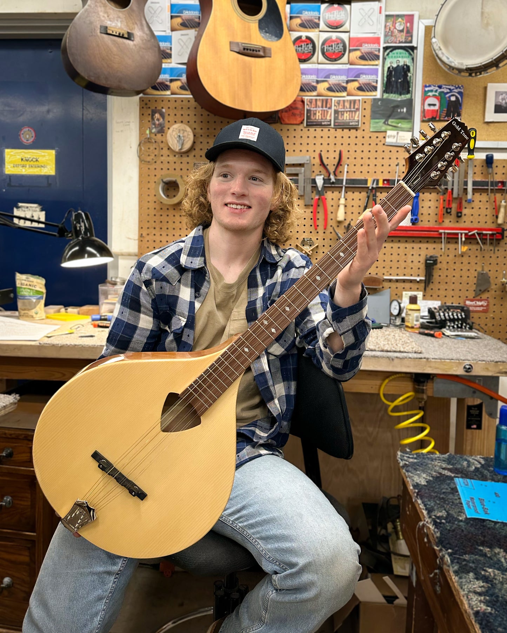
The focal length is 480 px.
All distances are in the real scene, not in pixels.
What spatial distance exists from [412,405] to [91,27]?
2.10 meters

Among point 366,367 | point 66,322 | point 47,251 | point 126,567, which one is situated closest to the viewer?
point 126,567

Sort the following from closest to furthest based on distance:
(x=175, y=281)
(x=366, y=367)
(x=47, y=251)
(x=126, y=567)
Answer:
(x=126, y=567)
(x=175, y=281)
(x=366, y=367)
(x=47, y=251)

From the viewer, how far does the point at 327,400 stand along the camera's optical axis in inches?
49.0

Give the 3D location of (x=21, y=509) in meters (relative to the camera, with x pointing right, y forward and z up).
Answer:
(-0.77, 1.60, -0.64)

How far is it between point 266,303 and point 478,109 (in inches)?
59.6

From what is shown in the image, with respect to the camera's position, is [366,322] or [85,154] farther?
[85,154]

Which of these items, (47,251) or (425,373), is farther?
(47,251)

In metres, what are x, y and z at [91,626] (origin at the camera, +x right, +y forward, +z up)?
(-0.34, 1.03, -0.66)

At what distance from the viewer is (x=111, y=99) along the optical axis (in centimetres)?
229

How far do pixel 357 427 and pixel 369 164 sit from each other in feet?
4.06

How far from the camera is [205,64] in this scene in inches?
75.0

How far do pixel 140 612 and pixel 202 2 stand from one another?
240 cm

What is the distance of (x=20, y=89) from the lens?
2436 millimetres

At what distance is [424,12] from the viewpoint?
2.13 metres

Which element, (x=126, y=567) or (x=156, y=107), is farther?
(x=156, y=107)

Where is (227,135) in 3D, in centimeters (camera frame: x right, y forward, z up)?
(-7, 129, 48)

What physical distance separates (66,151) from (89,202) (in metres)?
0.28

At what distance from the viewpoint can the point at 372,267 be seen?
2219mm

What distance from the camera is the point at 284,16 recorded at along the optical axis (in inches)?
79.1

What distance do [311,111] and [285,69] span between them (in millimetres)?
241

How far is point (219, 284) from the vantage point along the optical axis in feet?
4.47

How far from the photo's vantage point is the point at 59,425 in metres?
1.07
